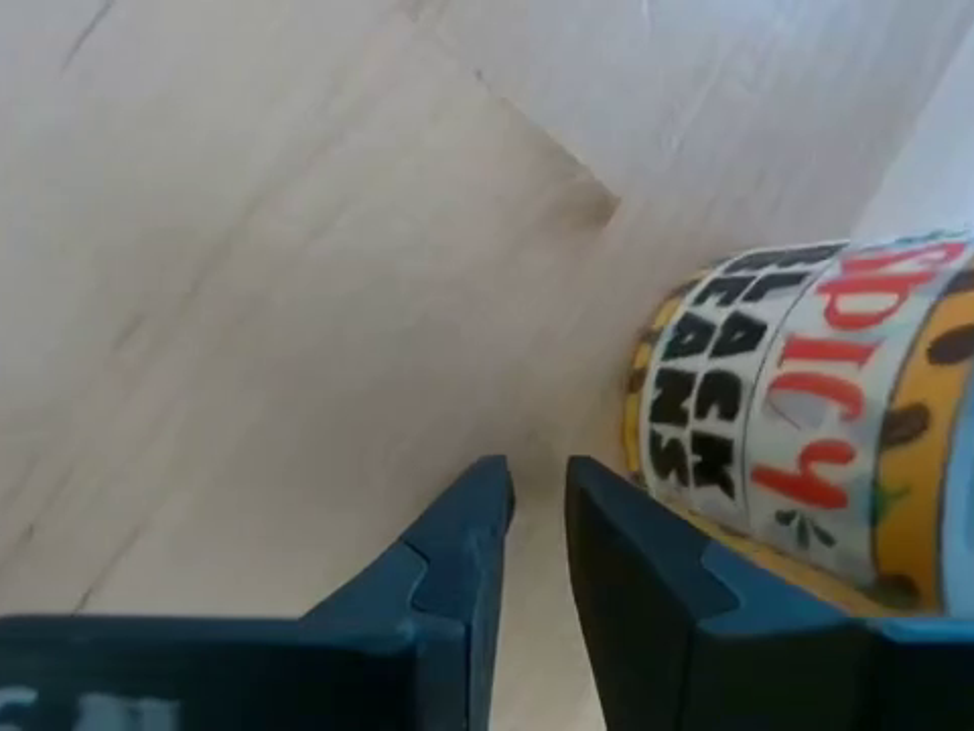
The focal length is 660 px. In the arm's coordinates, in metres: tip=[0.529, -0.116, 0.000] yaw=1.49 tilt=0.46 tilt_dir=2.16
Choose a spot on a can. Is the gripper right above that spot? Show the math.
Can: at (851, 419)
Spot straight below the gripper: (527, 486)
Gap right in the image ~ 0.015 m
Gap up in the image ~ 0.016 m
Image right, in the arm's axes = (cos(yaw), sin(yaw)) = (cos(1.49), sin(1.49)) = (0.081, 0.997)
Image up, in the arm's axes = (-sin(yaw), cos(yaw)) = (-0.997, 0.081)
Move = gap right * image right + gap up * image up = 0.015 * (0.081, 0.997) + 0.016 * (-0.997, 0.081) = (-0.015, 0.016) m
Goal = tip + move = (0.529, -0.116) + (-0.015, 0.016) = (0.514, -0.100) m
Length of the move = sqrt((-0.015)**2 + 0.016**2) = 0.022 m
Lined up (within 0.02 m)? 0.022 >= 0.02, so no
